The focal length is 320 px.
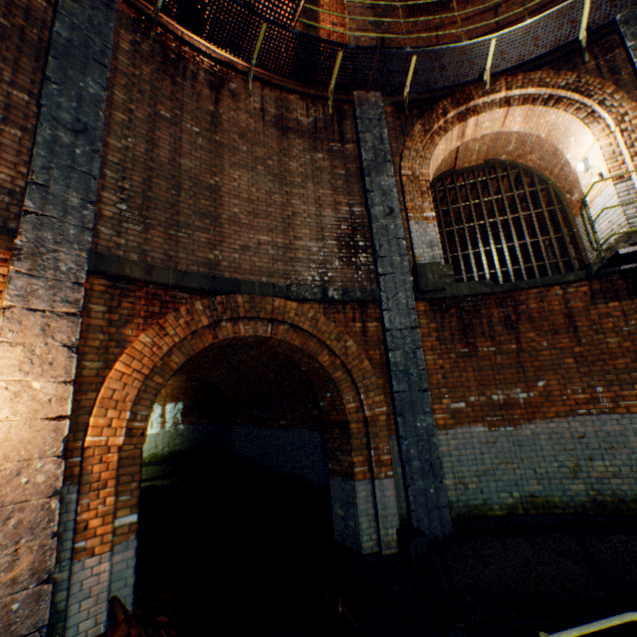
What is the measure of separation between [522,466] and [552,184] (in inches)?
313

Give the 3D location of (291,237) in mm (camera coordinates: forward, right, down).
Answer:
(6262, -538, -1595)

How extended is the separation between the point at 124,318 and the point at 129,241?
45.1 inches

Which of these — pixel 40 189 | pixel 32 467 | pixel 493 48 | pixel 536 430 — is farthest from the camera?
pixel 493 48

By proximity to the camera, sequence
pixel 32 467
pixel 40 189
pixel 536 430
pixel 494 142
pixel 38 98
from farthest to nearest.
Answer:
pixel 494 142 > pixel 536 430 > pixel 38 98 > pixel 40 189 > pixel 32 467

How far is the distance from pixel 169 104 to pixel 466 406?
7.65 metres

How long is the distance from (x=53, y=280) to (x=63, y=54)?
3.21m

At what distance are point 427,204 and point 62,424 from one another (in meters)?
7.36

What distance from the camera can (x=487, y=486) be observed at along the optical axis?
561 cm

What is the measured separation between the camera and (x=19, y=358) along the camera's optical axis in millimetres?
3297

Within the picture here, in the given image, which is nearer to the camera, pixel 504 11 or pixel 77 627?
pixel 77 627

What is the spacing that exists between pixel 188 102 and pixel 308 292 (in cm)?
413

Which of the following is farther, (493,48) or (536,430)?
(493,48)

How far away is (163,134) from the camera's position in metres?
5.38

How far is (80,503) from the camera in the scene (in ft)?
11.4

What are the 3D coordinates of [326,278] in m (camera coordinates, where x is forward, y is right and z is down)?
(6.29, 0.17, -0.80)

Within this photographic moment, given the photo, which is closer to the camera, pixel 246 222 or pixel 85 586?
pixel 85 586

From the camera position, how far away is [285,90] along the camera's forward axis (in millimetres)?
7164

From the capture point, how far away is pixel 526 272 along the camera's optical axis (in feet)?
51.0

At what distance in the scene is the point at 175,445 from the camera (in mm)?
17547

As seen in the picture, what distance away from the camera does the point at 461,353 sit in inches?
244

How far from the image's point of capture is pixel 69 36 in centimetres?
441

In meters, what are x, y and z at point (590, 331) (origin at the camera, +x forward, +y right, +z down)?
(5.83, 4.98, 0.25)
